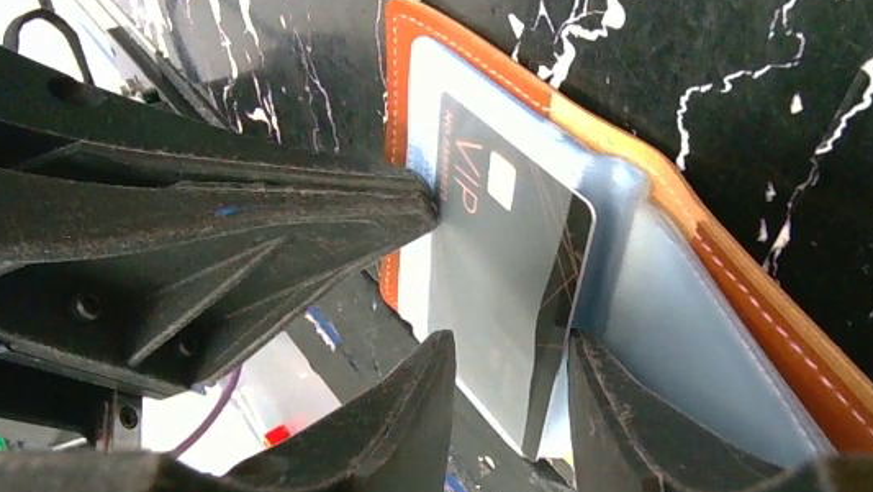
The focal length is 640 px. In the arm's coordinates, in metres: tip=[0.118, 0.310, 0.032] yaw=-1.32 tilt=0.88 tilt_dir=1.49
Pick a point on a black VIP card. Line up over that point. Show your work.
Black VIP card: at (513, 233)
Going straight down, the gripper lands at: (534, 332)
Gap right in the picture ≈ -0.009 m
Gap up in the picture ≈ 0.023 m
Picture right, in the arm's axes = (cos(yaw), sin(yaw)) = (cos(-1.32), sin(-1.32)) = (0.248, -0.969)
Picture up, in the arm's axes = (-sin(yaw), cos(yaw)) = (0.969, 0.248)
Move = gap right * picture right + gap up * picture up = -0.009 * (0.248, -0.969) + 0.023 * (0.969, 0.248) = (0.020, 0.014) m
Target = tip + move = (0.118, 0.310) + (0.020, 0.014) = (0.138, 0.324) m
Length of the move = sqrt(0.020^2 + 0.014^2) = 0.024 m
Lined up already (within 0.02 m)? 0.024 >= 0.02, so no
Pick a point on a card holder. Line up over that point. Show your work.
Card holder: at (855, 417)
Going straight down, the gripper lands at: (534, 332)
Gap right in the picture ≈ 0.068 m
Gap up in the picture ≈ 0.027 m, ignoring height (the point only appears below the landing spot because of the viewpoint)
Picture right, in the arm's axes = (cos(yaw), sin(yaw)) = (cos(-1.32), sin(-1.32)) = (0.248, -0.969)
Picture up, in the arm's axes = (-sin(yaw), cos(yaw)) = (0.969, 0.248)
Move = gap right * picture right + gap up * picture up = 0.068 * (0.248, -0.969) + 0.027 * (0.969, 0.248) = (0.043, -0.059) m
Target = tip + move = (0.118, 0.310) + (0.043, -0.059) = (0.161, 0.251) m
Length of the move = sqrt(0.043^2 + (-0.059)^2) = 0.073 m
Lined up already (within 0.02 m)? 0.073 >= 0.02, so no
